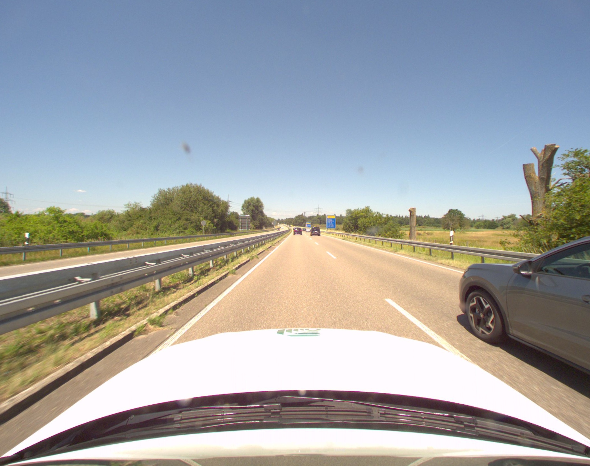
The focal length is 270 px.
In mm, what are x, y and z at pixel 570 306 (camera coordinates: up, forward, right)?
(-653, 2448, 2484)

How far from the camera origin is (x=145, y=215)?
4726cm

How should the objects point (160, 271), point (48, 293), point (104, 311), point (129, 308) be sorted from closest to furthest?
1. point (48, 293)
2. point (104, 311)
3. point (129, 308)
4. point (160, 271)

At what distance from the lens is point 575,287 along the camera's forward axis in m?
2.47

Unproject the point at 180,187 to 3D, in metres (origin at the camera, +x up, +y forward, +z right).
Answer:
(9.24, 55.14, -23.67)

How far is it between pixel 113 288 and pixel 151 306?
83 cm

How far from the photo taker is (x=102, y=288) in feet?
13.9

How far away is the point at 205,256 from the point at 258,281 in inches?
91.8

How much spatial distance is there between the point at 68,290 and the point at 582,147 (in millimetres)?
19554

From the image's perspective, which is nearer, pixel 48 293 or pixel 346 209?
pixel 48 293

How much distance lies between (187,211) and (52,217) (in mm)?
27925

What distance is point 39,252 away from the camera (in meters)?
15.7

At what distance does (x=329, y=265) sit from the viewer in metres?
11.2

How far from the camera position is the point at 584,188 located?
38.5 feet

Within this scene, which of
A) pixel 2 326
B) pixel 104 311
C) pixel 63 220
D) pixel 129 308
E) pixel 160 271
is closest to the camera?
pixel 2 326

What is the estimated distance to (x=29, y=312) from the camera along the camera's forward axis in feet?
10.1

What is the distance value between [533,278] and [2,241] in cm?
2321

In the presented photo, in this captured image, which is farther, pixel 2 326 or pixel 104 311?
pixel 104 311

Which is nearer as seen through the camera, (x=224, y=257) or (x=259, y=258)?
(x=224, y=257)

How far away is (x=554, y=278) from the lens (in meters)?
2.66

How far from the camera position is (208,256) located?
926cm

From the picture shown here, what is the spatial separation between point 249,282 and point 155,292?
2.53m

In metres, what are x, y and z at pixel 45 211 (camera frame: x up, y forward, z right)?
(1.55, 19.64, -18.32)
